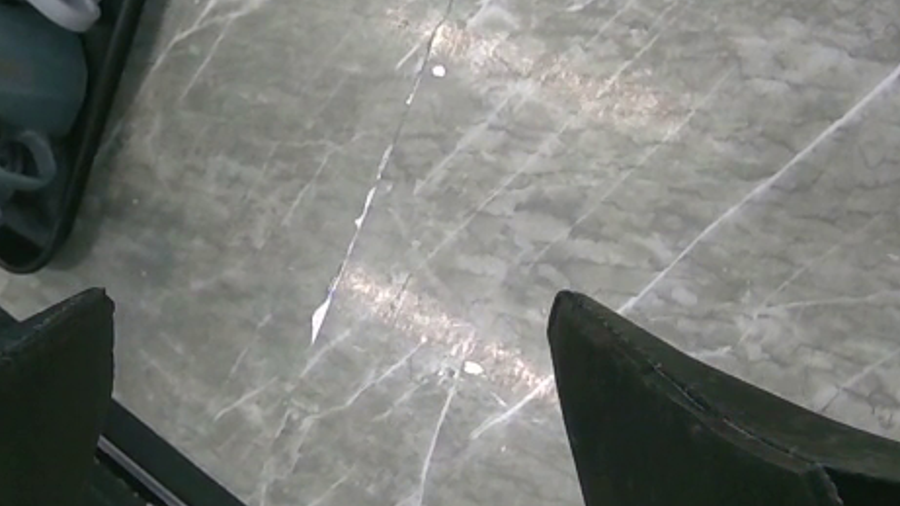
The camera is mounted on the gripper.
The handle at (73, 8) would vanish from the frame earliest under a pan in which direction, left or right?

right

With x increasing rightward, is the step dx from the image centre to the handle positive?

no

